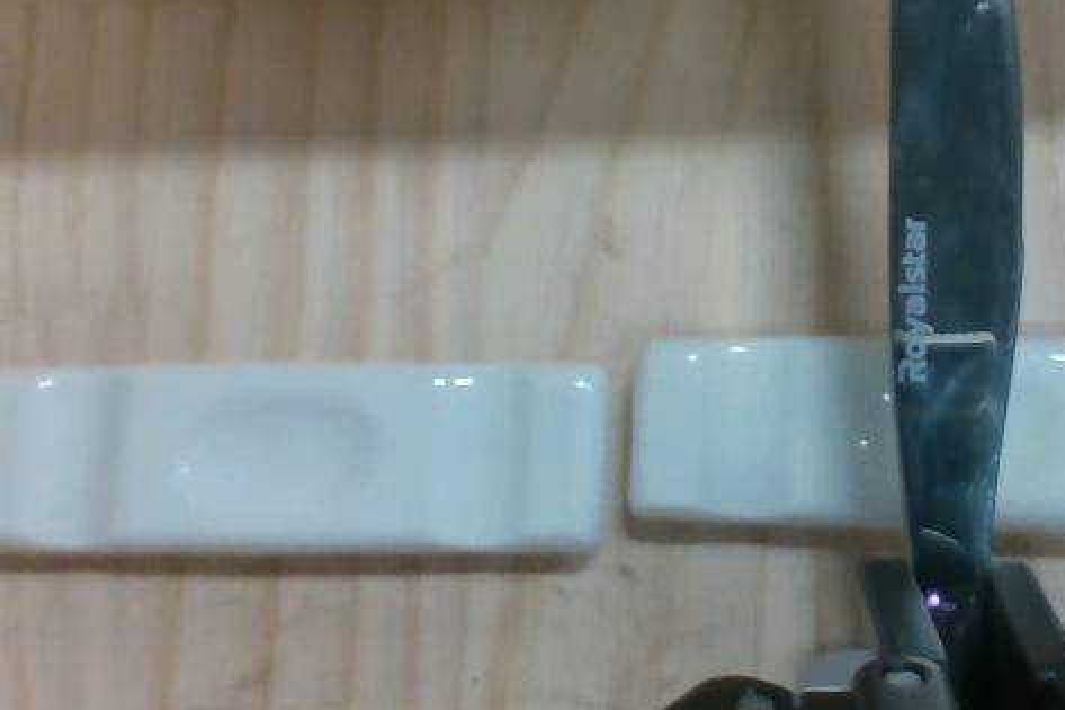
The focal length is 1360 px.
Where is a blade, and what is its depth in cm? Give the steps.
Position in the image: (953, 21)
Edges: (890, 242), (1021, 242)
Apparent size = 1021 - 890 = 131 px
Real size ~ 1.7 cm
Depth = focal length * real size / apparent size = 1360 * 1.7 / 131 = 17.6 cm
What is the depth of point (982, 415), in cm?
18.0
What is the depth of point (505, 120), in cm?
26.3
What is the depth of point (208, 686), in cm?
24.5
